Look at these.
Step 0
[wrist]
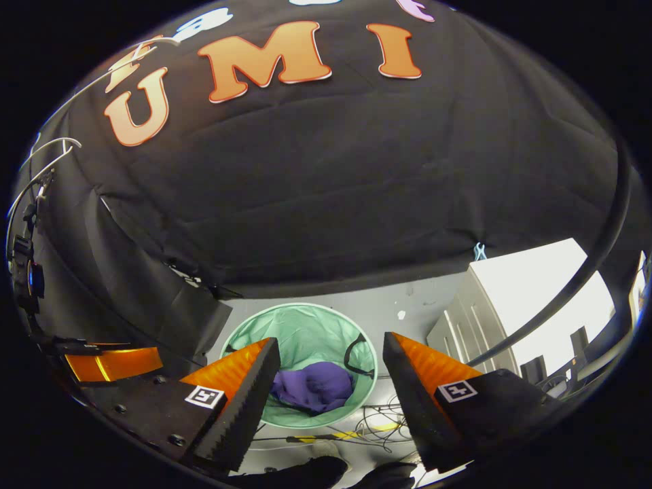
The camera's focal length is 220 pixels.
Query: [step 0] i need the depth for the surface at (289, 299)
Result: That's 1.283 m.
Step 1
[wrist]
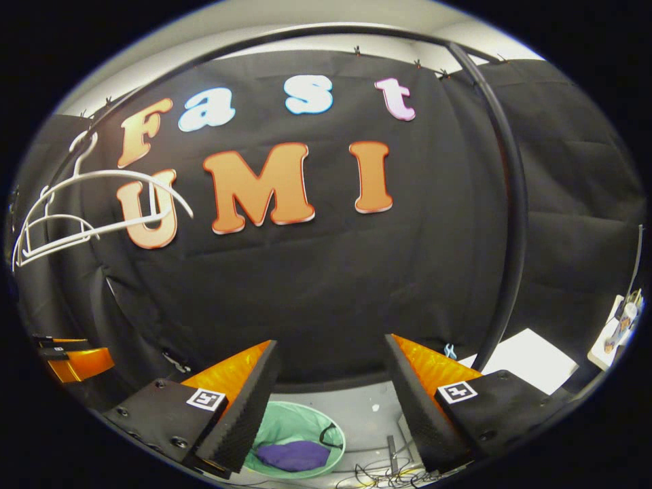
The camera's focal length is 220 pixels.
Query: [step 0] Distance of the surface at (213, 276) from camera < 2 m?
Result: Yep.
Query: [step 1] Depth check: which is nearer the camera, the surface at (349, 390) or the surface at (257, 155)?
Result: It looks like the surface at (257, 155) is nearer.
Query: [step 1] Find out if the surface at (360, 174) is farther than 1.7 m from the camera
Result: Nope.
